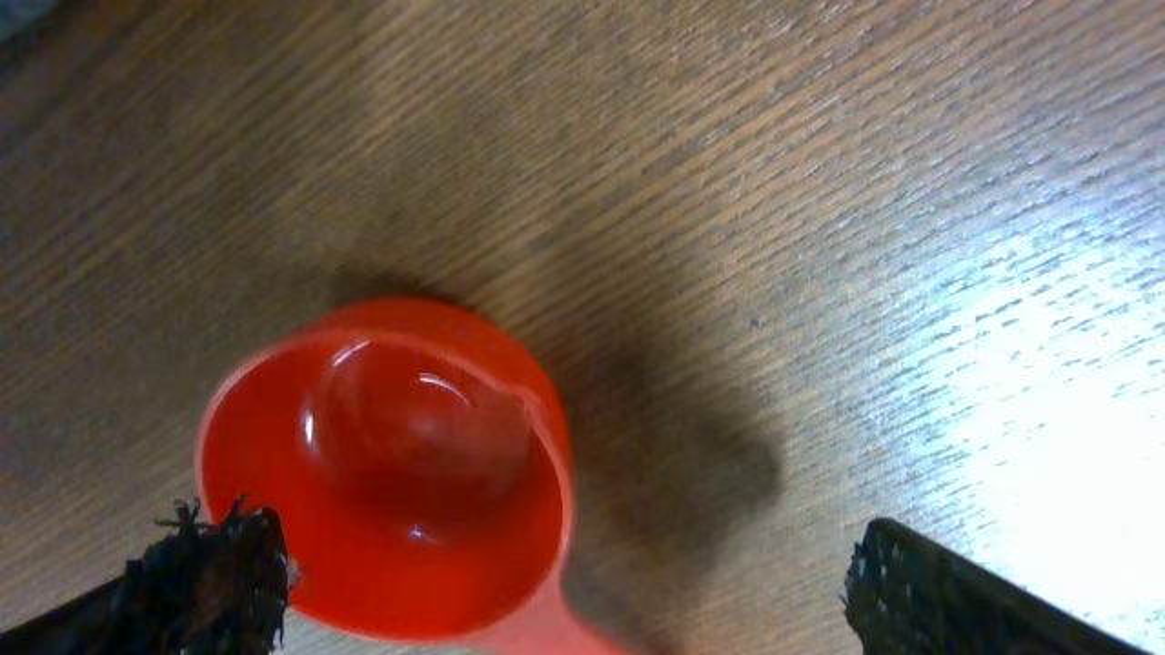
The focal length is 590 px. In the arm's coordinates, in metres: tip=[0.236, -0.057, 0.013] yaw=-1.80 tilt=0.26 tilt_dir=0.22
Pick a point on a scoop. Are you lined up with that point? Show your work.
Scoop: at (383, 430)
Going straight down, the gripper lands at: (591, 475)
Error right in the image ≈ -0.043 m
Error up in the image ≈ 0.008 m
Image right, in the arm's axes = (cos(yaw), sin(yaw)) = (cos(-1.80), sin(-1.80)) = (-0.227, -0.974)
Image up, in the arm's axes = (-sin(yaw), cos(yaw)) = (0.974, -0.227)
Move = error right · image right + error up · image up = -0.043 · (-0.227, -0.974) + 0.008 · (0.974, -0.227) = (0.018, 0.040) m
New position = tip + move = (0.236, -0.057) + (0.018, 0.040) = (0.254, -0.017) m
Length of the move = √(0.018² + 0.040²) = 0.044 m
Lined up (within 0.02 m)? 0.044 ≥ 0.02, so no
